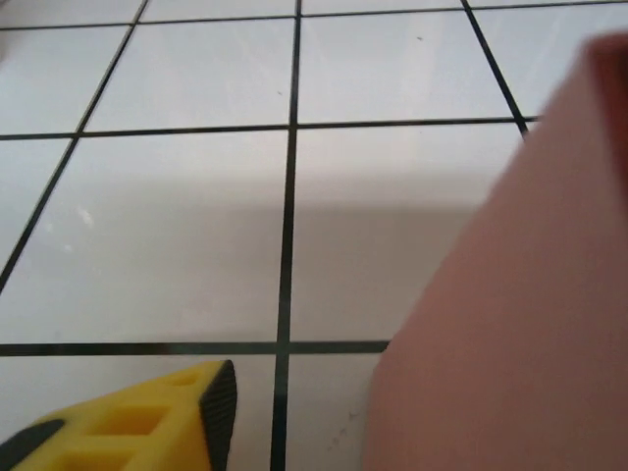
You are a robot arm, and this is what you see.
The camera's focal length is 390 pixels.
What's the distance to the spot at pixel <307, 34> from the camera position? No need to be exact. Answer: I'd say 22 centimeters.
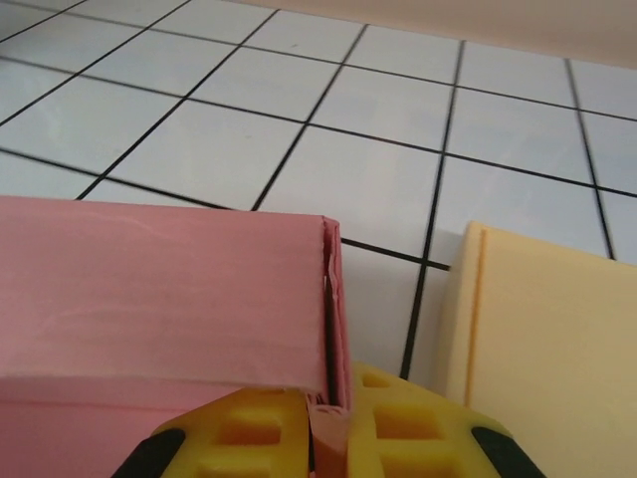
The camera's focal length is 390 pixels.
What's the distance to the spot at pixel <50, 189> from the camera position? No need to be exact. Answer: I'd say 23 centimeters.
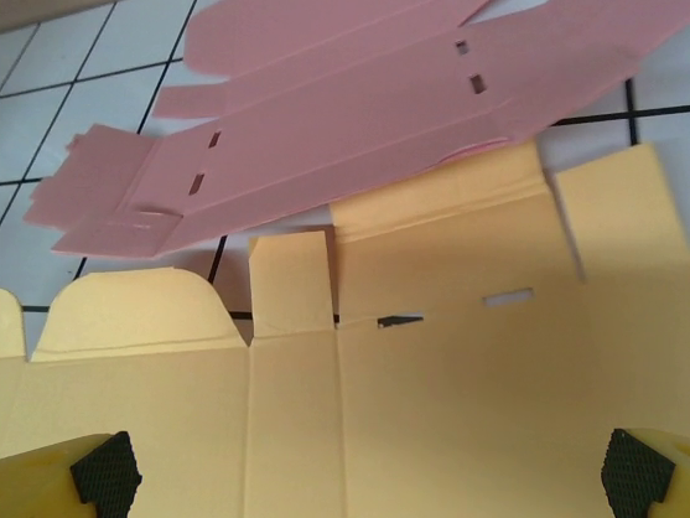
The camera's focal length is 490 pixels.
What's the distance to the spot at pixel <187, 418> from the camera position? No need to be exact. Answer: I'd say 21 centimeters.
